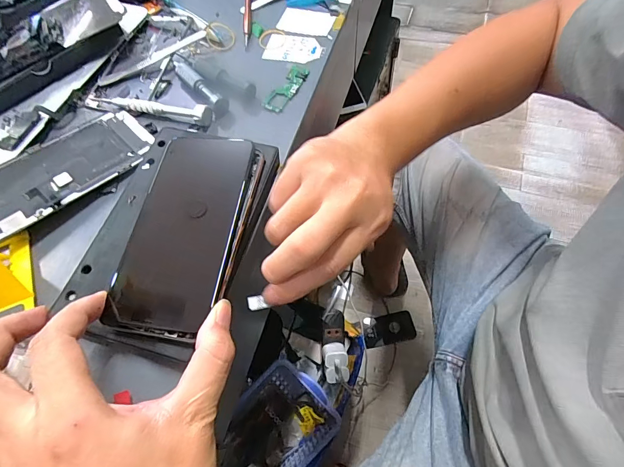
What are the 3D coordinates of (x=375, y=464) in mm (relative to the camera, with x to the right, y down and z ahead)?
(74, 271, 414)

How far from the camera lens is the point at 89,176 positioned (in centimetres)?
30.1

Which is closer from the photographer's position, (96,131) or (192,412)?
(192,412)

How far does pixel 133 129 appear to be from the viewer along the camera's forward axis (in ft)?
1.091

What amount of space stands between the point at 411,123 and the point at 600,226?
0.178 meters

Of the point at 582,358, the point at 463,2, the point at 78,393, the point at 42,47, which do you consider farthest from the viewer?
the point at 463,2

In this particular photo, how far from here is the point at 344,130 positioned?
0.291 meters

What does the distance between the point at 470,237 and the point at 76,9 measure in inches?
21.36

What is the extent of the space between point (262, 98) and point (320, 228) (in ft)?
0.624

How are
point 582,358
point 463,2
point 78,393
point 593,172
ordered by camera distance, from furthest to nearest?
1. point 463,2
2. point 593,172
3. point 582,358
4. point 78,393

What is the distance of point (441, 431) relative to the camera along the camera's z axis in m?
0.406

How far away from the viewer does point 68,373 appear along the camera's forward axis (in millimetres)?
172

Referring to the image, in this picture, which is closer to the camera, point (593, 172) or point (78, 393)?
point (78, 393)

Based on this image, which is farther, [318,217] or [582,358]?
[582,358]

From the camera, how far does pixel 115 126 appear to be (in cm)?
33.2

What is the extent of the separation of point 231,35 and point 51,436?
1.266 feet

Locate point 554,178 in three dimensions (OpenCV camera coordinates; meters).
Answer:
(0.753, -0.171, 1.101)

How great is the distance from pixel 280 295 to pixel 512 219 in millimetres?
393

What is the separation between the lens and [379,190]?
0.241m

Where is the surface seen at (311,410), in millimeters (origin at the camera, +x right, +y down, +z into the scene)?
(-1, 330, 662)

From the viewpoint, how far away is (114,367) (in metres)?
0.235

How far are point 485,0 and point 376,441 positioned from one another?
1.837 m

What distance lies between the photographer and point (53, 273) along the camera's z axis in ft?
0.897
